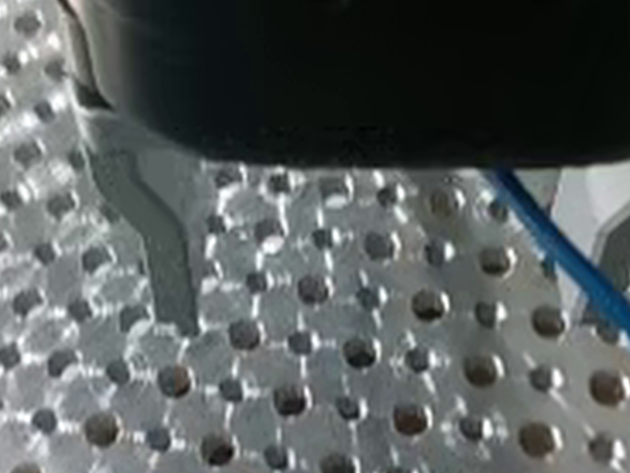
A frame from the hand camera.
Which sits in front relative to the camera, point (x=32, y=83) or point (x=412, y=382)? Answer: Pretty sure it's point (x=412, y=382).
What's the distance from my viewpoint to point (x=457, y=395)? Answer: That's 23.9 centimeters.
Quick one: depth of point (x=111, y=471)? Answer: Somewhere near 23.8 centimeters.
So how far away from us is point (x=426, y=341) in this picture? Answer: About 24.6 centimeters from the camera.
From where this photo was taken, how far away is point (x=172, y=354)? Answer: Maybe 25.1 centimeters.
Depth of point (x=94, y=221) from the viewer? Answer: Roughly 27.1 centimeters from the viewpoint.
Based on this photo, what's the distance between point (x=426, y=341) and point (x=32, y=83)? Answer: I get 13.5 centimeters.
